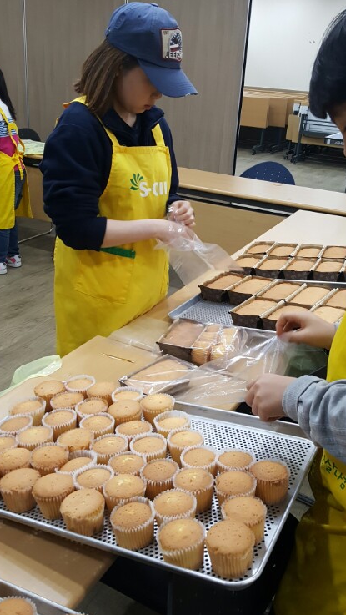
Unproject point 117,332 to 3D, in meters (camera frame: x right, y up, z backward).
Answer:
(-0.19, -0.08, -1.78)

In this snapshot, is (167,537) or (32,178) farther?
(32,178)

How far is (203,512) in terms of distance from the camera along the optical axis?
1.02m

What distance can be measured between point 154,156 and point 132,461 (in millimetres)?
1115

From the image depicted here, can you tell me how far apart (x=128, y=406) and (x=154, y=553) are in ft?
1.36

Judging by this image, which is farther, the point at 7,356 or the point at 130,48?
the point at 7,356

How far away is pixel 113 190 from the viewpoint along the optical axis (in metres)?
1.76

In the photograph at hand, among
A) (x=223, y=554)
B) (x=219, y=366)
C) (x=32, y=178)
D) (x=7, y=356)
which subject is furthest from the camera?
(x=32, y=178)

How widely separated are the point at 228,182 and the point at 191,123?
1694 millimetres

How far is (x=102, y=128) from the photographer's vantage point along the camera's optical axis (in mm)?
1659

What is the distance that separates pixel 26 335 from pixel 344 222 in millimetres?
2295

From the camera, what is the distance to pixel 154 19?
155 centimetres

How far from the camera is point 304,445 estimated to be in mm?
1183

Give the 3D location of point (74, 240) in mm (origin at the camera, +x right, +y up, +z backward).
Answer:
(-311, 211, -1691)

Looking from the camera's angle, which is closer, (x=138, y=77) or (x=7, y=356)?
(x=138, y=77)

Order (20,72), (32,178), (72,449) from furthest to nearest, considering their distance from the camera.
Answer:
(20,72)
(32,178)
(72,449)

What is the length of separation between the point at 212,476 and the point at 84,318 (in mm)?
1014

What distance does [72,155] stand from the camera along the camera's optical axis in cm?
161

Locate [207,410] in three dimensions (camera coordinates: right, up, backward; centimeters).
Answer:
(8, -25, -132)

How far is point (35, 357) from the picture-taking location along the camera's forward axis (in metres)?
3.55

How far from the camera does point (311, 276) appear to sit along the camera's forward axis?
6.84 ft

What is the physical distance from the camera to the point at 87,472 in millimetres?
1083

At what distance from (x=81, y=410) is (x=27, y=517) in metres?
0.33
